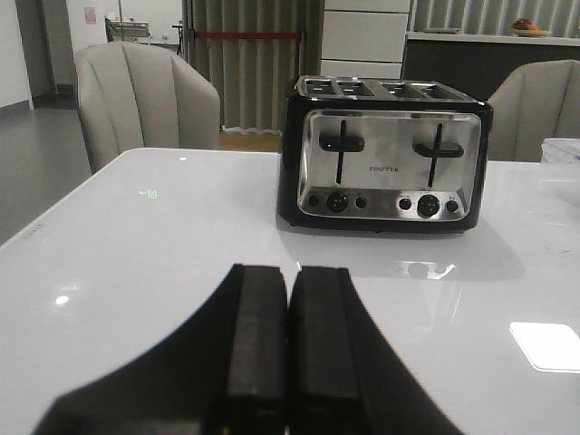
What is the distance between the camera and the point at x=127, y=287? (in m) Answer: The depth is 0.455 m.
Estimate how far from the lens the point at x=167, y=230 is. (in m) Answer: Its depth is about 0.578 m.
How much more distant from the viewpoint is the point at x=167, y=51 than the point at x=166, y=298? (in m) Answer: It's 1.171 m farther away.
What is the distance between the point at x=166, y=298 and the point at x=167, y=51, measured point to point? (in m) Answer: It's about 1.367 m.
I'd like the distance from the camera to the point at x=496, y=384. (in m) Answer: About 0.351 m from the camera.
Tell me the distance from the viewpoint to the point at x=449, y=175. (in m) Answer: Roughly 0.556 m.
